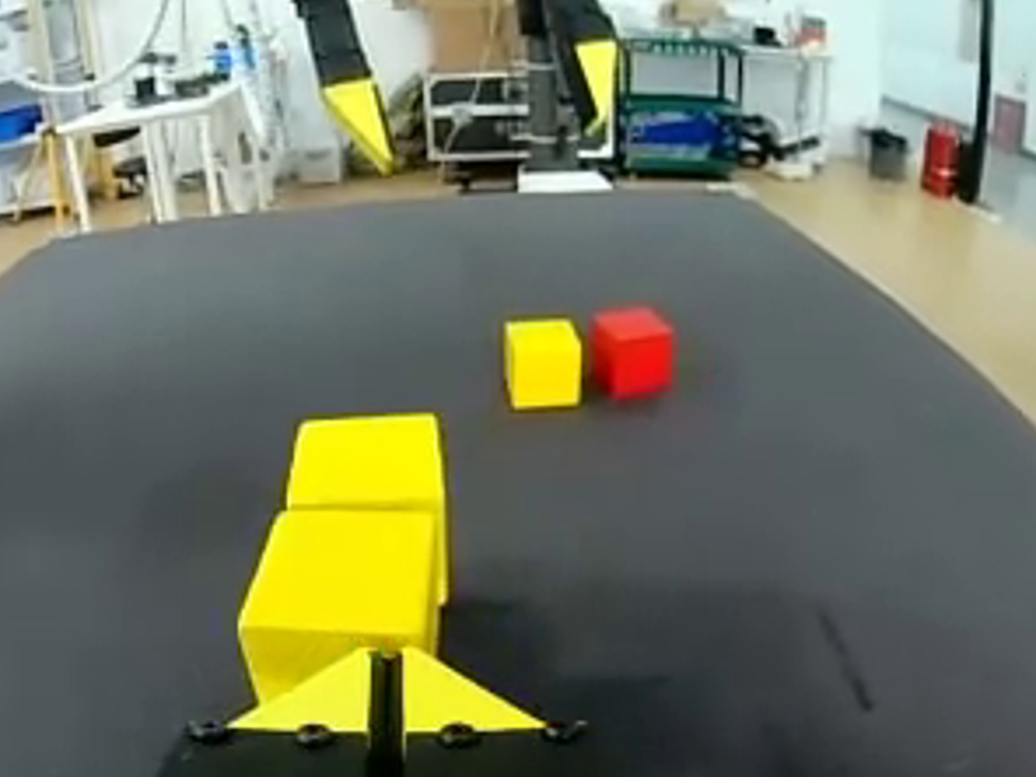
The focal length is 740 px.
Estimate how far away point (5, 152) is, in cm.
392.4
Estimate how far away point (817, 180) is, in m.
3.703
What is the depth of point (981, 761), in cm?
14.2
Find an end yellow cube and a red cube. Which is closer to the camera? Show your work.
End yellow cube: pixel (379, 463), depth ≈ 14.7 cm
Red cube: pixel (628, 334), depth ≈ 32.9 cm
Compare the depths: 14.7 < 32.9
Answer: end yellow cube
